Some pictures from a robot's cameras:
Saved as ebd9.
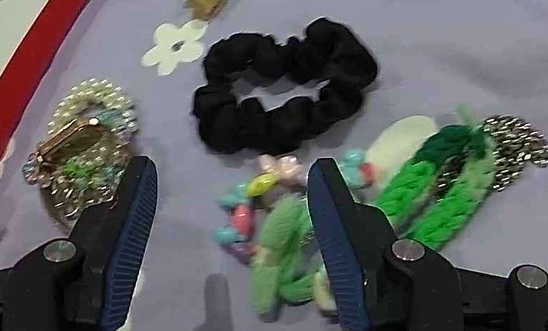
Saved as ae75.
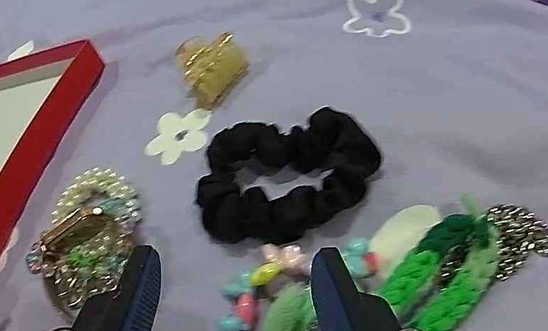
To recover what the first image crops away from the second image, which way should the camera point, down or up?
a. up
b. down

a.

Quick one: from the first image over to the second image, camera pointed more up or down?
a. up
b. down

a.

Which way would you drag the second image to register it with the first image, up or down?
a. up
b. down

a.

